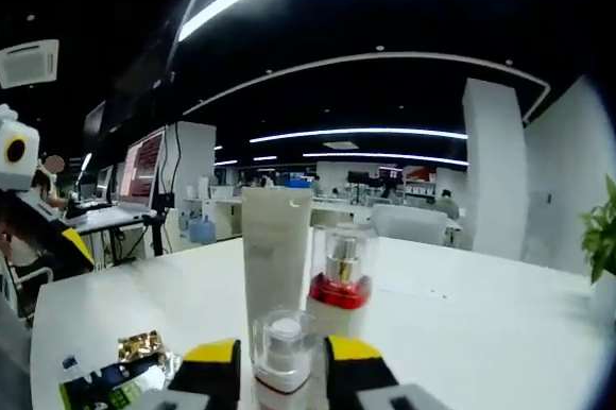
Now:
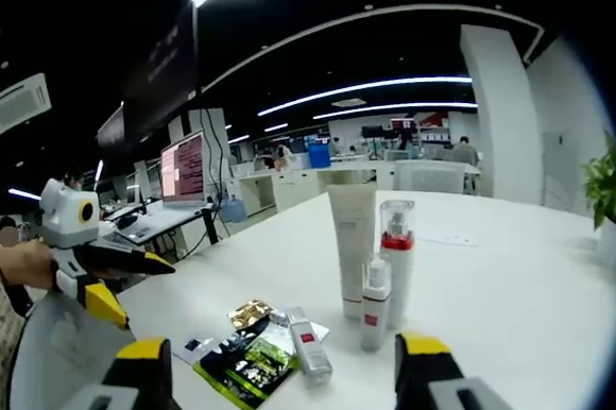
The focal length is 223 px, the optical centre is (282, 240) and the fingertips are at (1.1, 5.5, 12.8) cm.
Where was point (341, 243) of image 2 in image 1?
[249, 281]
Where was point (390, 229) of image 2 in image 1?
[329, 269]
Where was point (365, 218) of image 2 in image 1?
[291, 243]
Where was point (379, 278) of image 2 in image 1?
[285, 358]
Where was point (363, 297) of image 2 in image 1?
[257, 378]
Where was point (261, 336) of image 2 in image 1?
[136, 379]
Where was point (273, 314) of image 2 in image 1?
[164, 356]
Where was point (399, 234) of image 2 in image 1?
[345, 279]
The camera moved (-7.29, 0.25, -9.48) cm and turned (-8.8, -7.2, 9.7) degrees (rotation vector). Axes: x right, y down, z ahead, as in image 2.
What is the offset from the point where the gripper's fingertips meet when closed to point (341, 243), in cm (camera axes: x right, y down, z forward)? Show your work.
Match in image 1: (249, 281)
Lens distortion: small
With the camera's turn undone = (249, 281) rotated by (8.8, 7.2, -9.7) degrees = (282, 249)
Disparity in x = 282 - 341 = -59 px
Pixels from centre = 282 - 282 = 0 px
Depth = (focal length * move right - pixels from centre * move ahead) / disparity = (223 * (-7.29) - 0 * (-9.48)) / (-59) = (-1625.67 - 0) / (-59) = -1625.67 / (-59) = 27.6 cm
Right of the camera: about 7.5 cm
Down from the camera: about 0.5 cm
From the fingertips = (right, down, depth) - fingertips = (7.5, 0.5, 27.6) - (1.1, 5.5, 12.8) = (6.4, -5.0, 14.8) cm
Between the fingers? no
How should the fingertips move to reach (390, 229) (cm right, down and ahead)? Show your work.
Match in image 1: (329, 269)
Lens distortion: too large to triangulate
Depth by eye: about 22.7 cm
Right of the camera: about 12.0 cm
Down from the camera: about -1.1 cm
From the fingertips = (right, down, depth) - fingertips = (12.0, -1.1, 22.7) - (1.1, 5.5, 12.8) = (10.9, -6.6, 9.9) cm
Between the fingers? no
